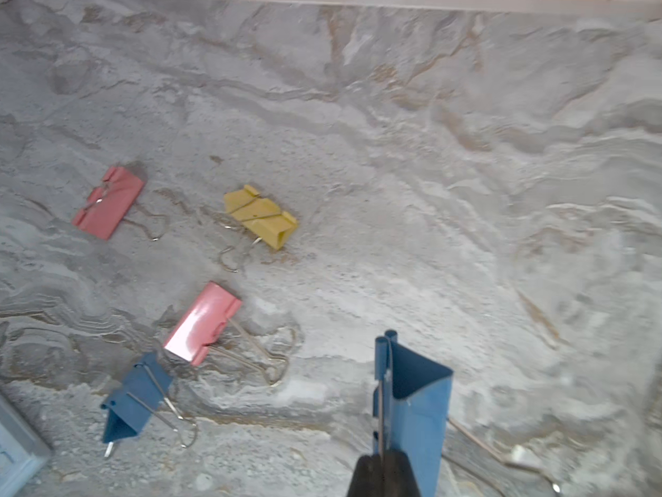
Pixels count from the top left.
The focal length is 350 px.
Of the surface at [282, 230] and the surface at [252, 102], the lower depth value goes to the surface at [282, 230].
Measured from the camera, the surface at [193, 115] is 31.7 cm away.
Between the surface at [466, 313] and the surface at [46, 15], the one that lies farther from the camera is the surface at [46, 15].
The actual distance between the surface at [600, 346] and the surface at [252, 102] is close to 33.4 cm.
In this image, the depth of the surface at [600, 346] is roughly 23.9 cm.
Between the surface at [193, 115] and the surface at [282, 230], the distance is 12.7 cm.
